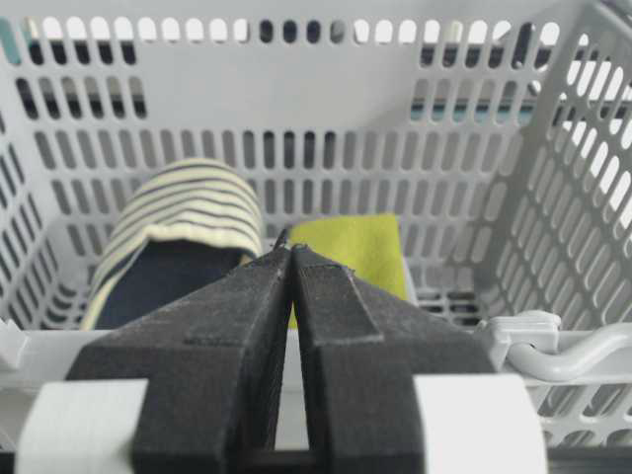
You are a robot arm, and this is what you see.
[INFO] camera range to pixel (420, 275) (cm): 56.2
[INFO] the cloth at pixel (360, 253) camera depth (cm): 42.5
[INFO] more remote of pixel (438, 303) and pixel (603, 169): pixel (438, 303)
